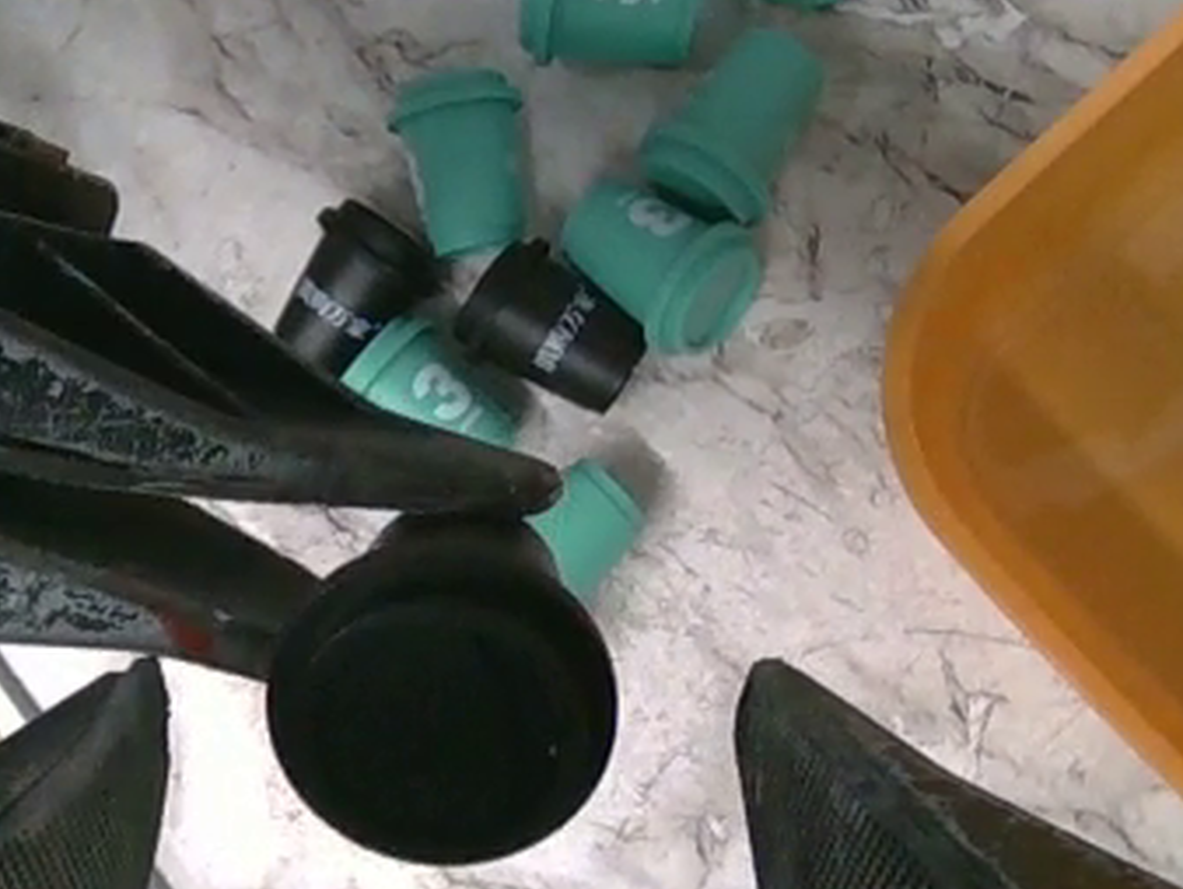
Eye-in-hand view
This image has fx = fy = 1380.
### Check whether the black cup-shaped capsule @ (540, 323) measures more than 5.2 centimeters from side to side. Reply YES or NO.
NO

### How big is the black cup-shaped capsule @ (540, 323) along its longest side in cm? A rough figure will do. Answer in a sentence.
It's about 4 centimeters long.

